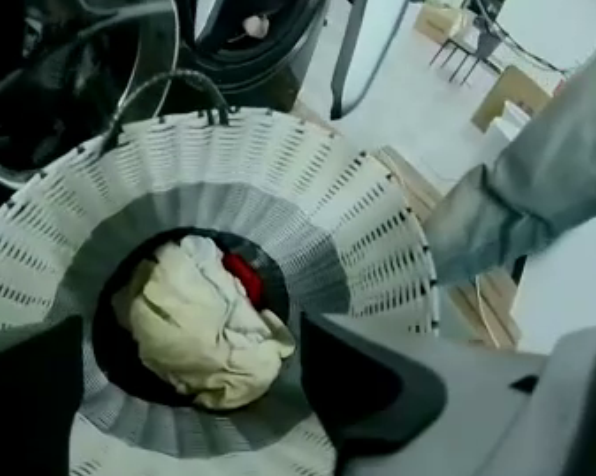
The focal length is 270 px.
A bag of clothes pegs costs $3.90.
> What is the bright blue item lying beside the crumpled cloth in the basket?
The item beside the crumpled cloth is red, not bright blue.
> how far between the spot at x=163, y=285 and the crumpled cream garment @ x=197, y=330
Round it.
9 cm
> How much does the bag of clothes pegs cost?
The bag of clothes pegs costs $3.90.
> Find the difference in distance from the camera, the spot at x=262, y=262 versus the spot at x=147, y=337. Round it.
15 cm
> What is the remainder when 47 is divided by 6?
The remainder is 5.
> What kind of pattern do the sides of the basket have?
The sides have rows of small slots that give them a woven look.
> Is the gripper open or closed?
It is open.
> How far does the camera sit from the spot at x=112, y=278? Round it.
40 cm
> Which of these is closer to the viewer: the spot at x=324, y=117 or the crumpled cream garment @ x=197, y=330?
the crumpled cream garment @ x=197, y=330
